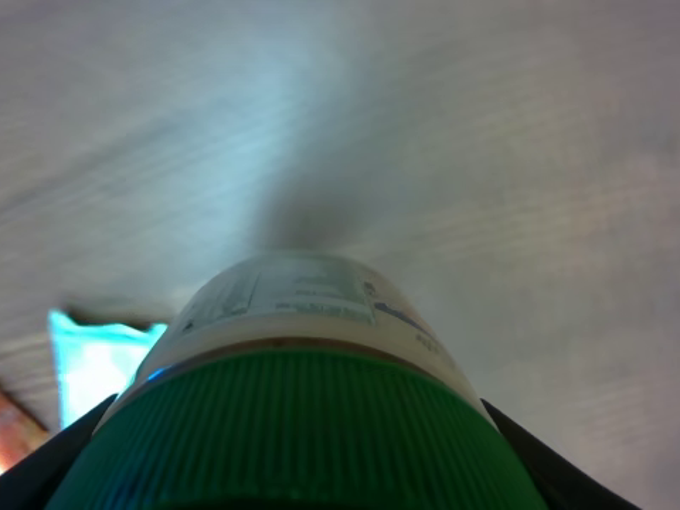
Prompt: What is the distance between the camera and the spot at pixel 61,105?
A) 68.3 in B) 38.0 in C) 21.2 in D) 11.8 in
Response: D

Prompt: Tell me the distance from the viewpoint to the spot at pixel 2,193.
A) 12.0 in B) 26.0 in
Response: A

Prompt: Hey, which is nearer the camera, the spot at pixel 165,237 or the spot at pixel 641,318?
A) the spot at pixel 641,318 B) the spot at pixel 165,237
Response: B

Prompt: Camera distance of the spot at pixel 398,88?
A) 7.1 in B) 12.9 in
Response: B

